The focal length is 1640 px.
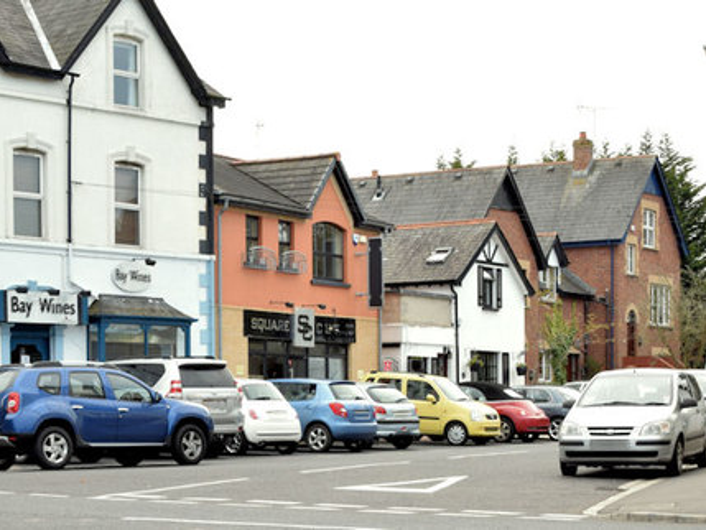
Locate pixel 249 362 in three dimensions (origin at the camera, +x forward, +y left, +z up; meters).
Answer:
(41.84, 2.65, -2.51)

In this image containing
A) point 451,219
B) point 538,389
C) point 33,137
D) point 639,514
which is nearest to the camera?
point 639,514

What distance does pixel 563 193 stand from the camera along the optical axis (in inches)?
2771

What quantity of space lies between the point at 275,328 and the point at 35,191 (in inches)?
364

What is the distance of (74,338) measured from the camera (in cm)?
3555

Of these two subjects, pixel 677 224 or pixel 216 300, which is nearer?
pixel 216 300

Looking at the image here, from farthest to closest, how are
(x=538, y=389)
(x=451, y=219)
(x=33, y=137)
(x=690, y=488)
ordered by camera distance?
1. (x=451, y=219)
2. (x=538, y=389)
3. (x=33, y=137)
4. (x=690, y=488)

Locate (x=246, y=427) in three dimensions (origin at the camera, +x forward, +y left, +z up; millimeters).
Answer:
(30484, 1994, -3023)

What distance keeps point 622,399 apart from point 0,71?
16.2 m

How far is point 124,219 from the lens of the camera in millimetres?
37482

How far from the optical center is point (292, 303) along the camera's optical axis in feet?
142

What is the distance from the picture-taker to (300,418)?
108ft

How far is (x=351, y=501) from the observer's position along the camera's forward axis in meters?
19.1

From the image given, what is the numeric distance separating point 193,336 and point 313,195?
7144 millimetres

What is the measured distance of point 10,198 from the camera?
34.5 metres

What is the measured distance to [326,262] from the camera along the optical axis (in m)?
45.6

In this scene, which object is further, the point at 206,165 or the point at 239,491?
the point at 206,165

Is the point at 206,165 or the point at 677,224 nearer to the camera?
the point at 206,165

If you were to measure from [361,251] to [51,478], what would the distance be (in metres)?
25.1

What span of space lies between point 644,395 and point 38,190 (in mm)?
16038

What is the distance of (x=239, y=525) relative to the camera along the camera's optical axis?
15.4 meters

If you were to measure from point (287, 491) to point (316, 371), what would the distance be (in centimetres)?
2444

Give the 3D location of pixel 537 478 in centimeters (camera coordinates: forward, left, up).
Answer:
(2375, -266, -308)
